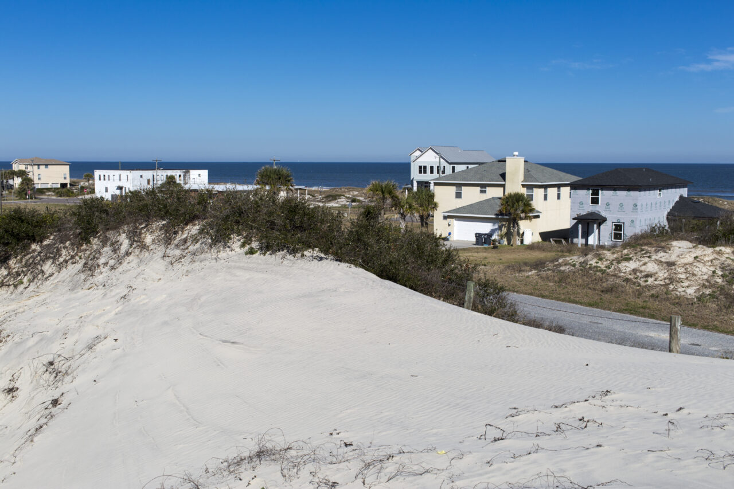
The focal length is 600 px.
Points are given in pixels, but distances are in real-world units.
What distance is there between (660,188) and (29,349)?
4290cm

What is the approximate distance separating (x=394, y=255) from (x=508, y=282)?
39.6 ft

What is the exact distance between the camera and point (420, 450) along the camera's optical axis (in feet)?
21.1

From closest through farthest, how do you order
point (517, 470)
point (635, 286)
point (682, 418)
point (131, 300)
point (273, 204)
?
point (517, 470) < point (682, 418) < point (131, 300) < point (273, 204) < point (635, 286)

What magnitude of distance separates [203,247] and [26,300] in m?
5.20

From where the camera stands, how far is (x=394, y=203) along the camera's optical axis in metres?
46.9

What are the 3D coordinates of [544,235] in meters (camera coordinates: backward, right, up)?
(-45.06, 13.34, 0.69)

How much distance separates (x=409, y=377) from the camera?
923cm

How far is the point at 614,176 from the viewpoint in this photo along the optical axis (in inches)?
1714

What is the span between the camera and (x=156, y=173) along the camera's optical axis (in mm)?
67188

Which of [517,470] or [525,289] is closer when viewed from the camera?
[517,470]

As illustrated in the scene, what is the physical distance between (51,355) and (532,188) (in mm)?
37900

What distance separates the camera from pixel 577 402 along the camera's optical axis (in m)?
7.77

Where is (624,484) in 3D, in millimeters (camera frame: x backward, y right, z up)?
(-5254, 2260, -2106)

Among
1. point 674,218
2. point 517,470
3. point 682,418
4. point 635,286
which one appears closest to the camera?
point 517,470

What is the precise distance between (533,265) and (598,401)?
24.1 metres

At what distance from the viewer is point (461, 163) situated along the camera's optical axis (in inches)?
2667

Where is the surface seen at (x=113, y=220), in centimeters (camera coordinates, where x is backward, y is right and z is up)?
(-1961, -828, 79)

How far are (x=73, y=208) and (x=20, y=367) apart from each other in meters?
10.0

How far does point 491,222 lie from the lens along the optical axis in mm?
44344

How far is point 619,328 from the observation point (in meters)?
18.3

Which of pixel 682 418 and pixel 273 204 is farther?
pixel 273 204

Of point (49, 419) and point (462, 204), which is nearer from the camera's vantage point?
point (49, 419)
